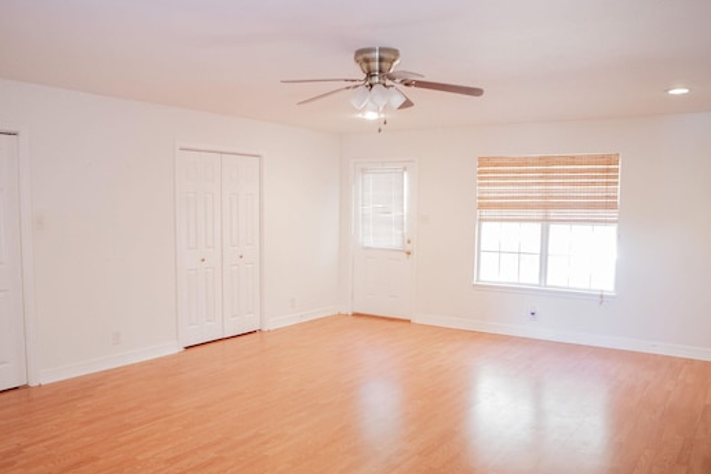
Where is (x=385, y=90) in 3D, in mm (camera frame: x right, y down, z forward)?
(173, -863, 3285)

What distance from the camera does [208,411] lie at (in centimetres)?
403

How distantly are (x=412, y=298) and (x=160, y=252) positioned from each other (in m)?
3.27

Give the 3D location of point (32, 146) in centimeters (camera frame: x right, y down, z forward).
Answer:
(-263, -73, 446)

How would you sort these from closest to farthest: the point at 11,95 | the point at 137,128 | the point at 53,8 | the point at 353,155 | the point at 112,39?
the point at 53,8, the point at 112,39, the point at 11,95, the point at 137,128, the point at 353,155

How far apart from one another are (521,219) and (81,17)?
502cm

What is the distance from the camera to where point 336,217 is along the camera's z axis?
7.69 meters

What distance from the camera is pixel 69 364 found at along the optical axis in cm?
471

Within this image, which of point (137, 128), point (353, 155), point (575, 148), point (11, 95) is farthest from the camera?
point (353, 155)

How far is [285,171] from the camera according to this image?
684 centimetres

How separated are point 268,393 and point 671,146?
4611 mm

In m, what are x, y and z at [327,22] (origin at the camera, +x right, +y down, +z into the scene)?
(-0.15, -1.09, 2.85)

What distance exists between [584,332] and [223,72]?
4666mm

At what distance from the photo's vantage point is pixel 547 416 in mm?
4016

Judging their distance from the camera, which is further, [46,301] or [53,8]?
[46,301]

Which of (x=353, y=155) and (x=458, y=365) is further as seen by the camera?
(x=353, y=155)

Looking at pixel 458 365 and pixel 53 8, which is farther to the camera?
pixel 458 365

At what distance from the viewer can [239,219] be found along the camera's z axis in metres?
6.29

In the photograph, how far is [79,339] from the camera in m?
4.79

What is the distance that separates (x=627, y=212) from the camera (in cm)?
587

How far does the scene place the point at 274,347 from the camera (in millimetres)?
5835

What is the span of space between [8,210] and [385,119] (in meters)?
3.47

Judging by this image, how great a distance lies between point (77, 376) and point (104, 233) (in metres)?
1.28
